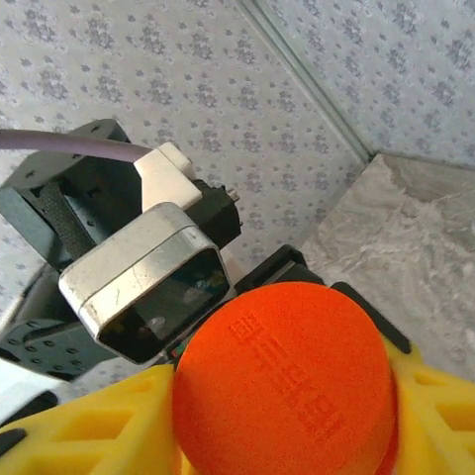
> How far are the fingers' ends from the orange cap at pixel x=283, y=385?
Approx. 1.4 cm
